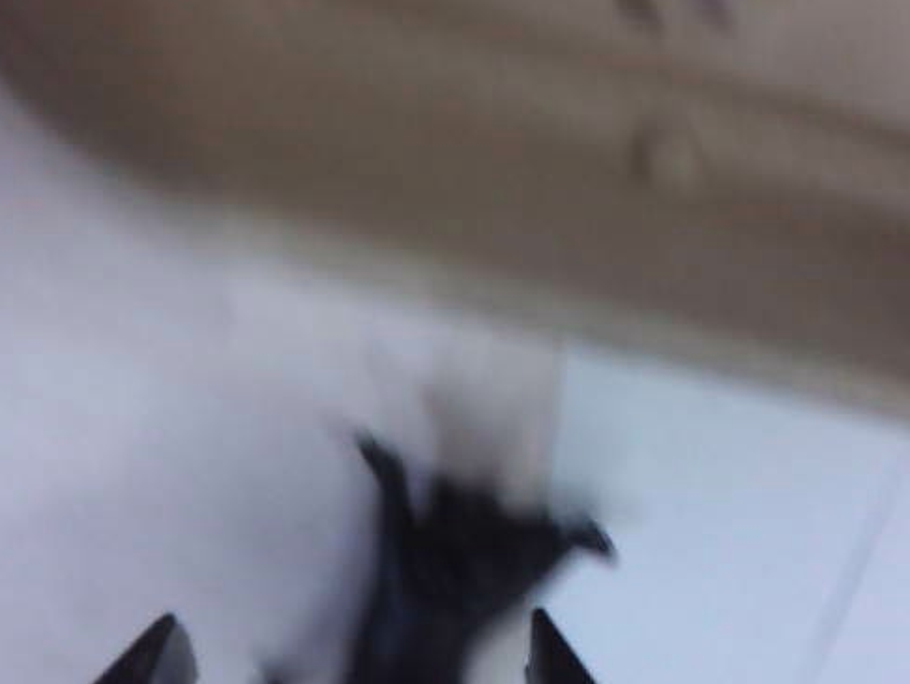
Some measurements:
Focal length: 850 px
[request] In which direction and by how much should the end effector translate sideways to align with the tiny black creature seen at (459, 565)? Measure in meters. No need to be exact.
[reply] right 0.01 m
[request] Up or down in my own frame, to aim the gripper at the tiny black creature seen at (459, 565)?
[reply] down
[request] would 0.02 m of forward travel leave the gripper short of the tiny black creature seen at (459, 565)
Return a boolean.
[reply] true
